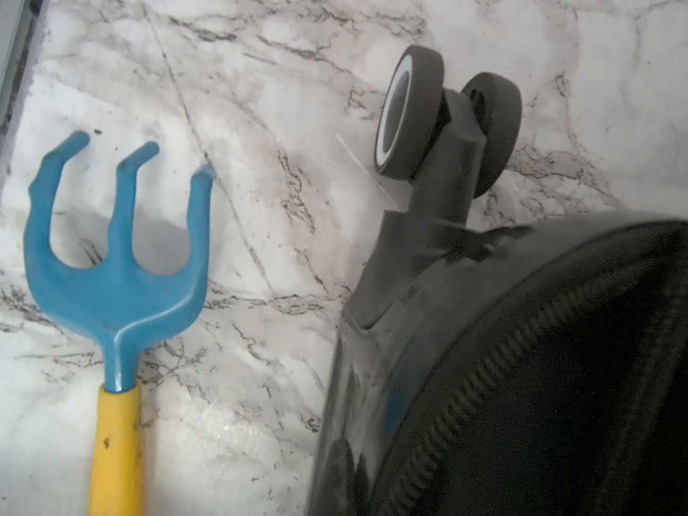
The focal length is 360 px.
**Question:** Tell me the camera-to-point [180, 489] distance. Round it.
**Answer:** Roughly 20cm.

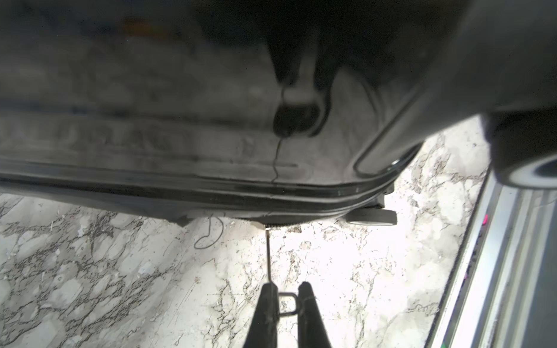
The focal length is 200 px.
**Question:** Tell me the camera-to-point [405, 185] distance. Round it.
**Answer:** Roughly 28cm.

